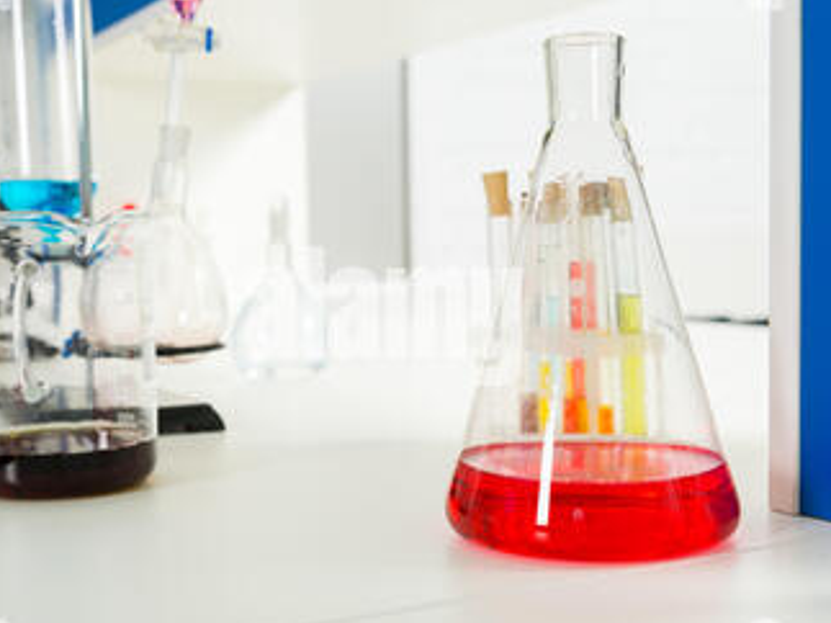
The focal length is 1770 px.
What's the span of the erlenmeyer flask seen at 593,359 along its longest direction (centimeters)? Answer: Around 19.2 centimeters
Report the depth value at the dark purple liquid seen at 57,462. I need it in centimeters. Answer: Around 73.2 centimeters
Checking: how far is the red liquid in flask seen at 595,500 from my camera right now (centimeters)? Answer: Around 61.0 centimeters
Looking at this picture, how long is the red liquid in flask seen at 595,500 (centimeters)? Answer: Around 10.1 centimeters
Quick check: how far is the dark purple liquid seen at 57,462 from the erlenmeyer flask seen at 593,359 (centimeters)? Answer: Around 23.1 centimeters
